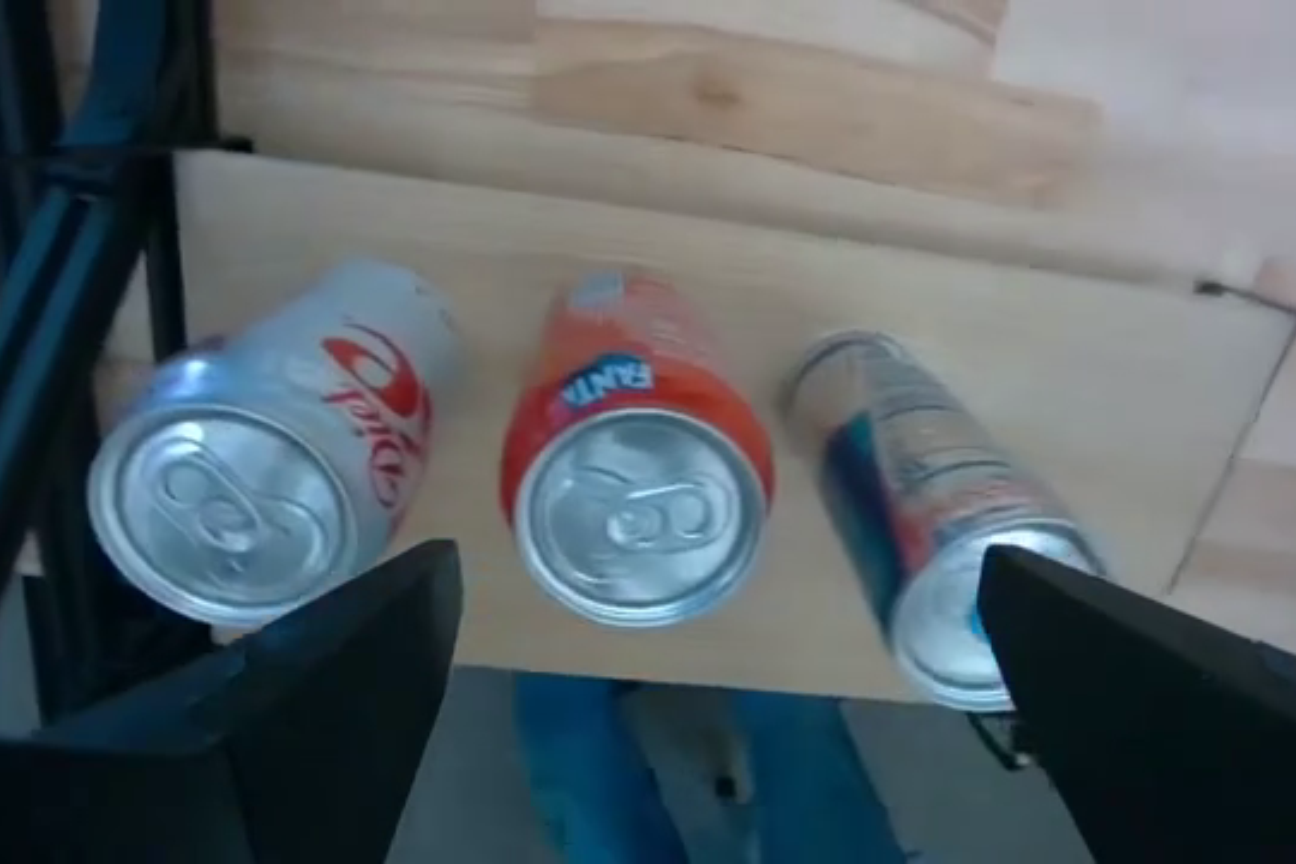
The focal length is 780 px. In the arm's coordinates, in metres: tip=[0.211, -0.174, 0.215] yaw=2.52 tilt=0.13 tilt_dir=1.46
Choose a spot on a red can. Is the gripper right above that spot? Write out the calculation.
Red can: at (637, 452)
Going straight down, the gripper lands at: (683, 403)
Error right in the image ≈ -0.009 m
Error up in the image ≈ -0.009 m
Image right, in the arm's axes = (cos(yaw), sin(yaw)) = (cos(2.52), sin(2.52)) = (-0.813, 0.582)
Image up, in the arm's axes = (-sin(yaw), cos(yaw)) = (-0.582, -0.813)
Move = error right × image right + error up × image up = -0.009 × (-0.813, 0.582) + (-0.009) × (-0.582, -0.813) = (0.013, 0.002) m
Goal = tip + move = (0.211, -0.174) + (0.013, 0.002) = (0.224, -0.172) m
Length of the move = √(0.013² + 0.002²) = 0.013 m
Lined up (within 0.02 m)? 0.013 < 0.02, so yes
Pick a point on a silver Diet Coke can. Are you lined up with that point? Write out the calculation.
Silver Diet Coke can: at (258, 466)
Going straight down, the gripper lands at: (683, 403)
Error right in the image ≈ -0.088 m
Error up in the image ≈ -0.010 m
Image right, in the arm's axes = (cos(yaw), sin(yaw)) = (cos(2.52), sin(2.52)) = (-0.813, 0.582)
Image up, in the arm's axes = (-sin(yaw), cos(yaw)) = (-0.582, -0.813)
Move = error right × image right + error up × image up = -0.088 × (-0.813, 0.582) + (-0.010) × (-0.582, -0.813) = (0.077, -0.043) m
Goal = tip + move = (0.211, -0.174) + (0.077, -0.043) = (0.288, -0.217) m
Length of the move = √(0.077² + (-0.043)²) = 0.088 m
Lined up (within 0.02 m)? 0.088 ≥ 0.02, so no
